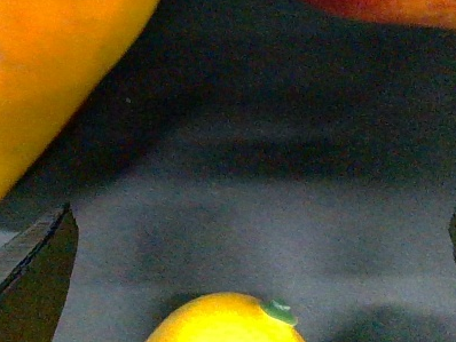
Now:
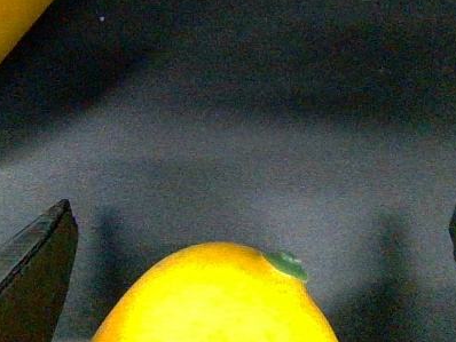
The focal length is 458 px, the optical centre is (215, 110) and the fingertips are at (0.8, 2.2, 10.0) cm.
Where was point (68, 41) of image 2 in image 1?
[99, 127]
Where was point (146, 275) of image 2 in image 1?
[164, 323]
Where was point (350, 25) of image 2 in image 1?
[340, 98]
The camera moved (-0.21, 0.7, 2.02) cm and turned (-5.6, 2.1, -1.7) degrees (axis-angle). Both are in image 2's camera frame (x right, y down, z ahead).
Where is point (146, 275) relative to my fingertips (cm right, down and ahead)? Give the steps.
Same point in image 1: (164, 323)
Lens distortion: small
Without the rotation = (164, 323) rotated by (5.6, -2.1, 1.7) degrees = (144, 270)
Disparity in y = 270 - 275 = -5 px, too small to triangulate
Depth by eye ~ 9.2 cm
Right of the camera = (x - centre x) * depth / focal length = (146 - 215) * 9.2 / 458 = -1.4 cm
Down from the camera = (y - centre y) * depth / focal length = (275 - 110) * 9.2 / 458 = 3.3 cm
Offset = (right, down, depth) - fingertips = (-1.4, 3.3, 9.2) - (0.8, 2.2, 10.0) = (-2.2, 1.1, -0.8) cm
Is that point where the fingertips would close? maybe
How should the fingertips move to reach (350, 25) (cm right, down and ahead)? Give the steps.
Same point in image 1: (340, 98)
Lens distortion: small
Without the rotation = (340, 98) rotated by (5.6, -2.1, 1.7) degrees = (324, 57)
Disparity in y = 57 - 25 = 32 px
Pixels from centre = 57 - 110 = -53 px
Depth = (focal length * move down - pixels from centre * move ahead) / disparity = (458 * 0.7 - (-53) * 2.02) / 32 = (320.6 - (-107.06)) / 32 = 427.66 / 32 = 13.4 cm
Right of the camera = (x - centre x) * depth / focal length = (350 - 215) * 13.4 / 458 = 3.9 cm
Down from the camera = (y - centre y) * depth / focal length = (25 - 110) * 13.4 / 458 = -2.5 cm
Offset = (right, down, depth) - fingertips = (3.9, -2.5, 13.4) - (0.8, 2.2, 10.0) = (3.1, -4.7, 3.4) cm
Is that point where the fingertips would close? no
